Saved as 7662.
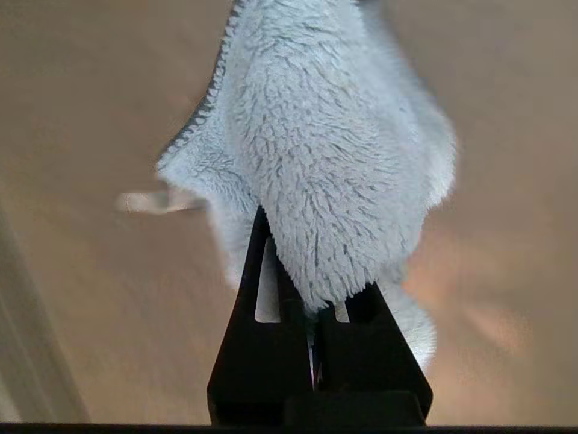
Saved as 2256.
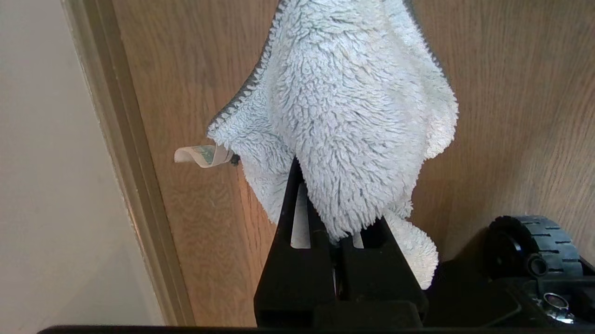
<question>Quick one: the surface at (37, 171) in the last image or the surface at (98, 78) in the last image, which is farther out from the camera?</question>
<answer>The surface at (98, 78) in the last image</answer>
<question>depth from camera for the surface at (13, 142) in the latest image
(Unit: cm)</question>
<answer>29.2 cm</answer>
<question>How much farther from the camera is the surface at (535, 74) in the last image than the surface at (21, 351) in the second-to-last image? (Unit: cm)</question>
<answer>10.2 cm</answer>
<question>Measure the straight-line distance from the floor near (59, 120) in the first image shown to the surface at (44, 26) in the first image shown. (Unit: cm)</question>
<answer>5.5 cm</answer>
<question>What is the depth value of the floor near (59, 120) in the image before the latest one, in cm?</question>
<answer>24.7 cm</answer>
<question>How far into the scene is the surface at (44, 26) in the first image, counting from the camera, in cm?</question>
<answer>22.6 cm</answer>
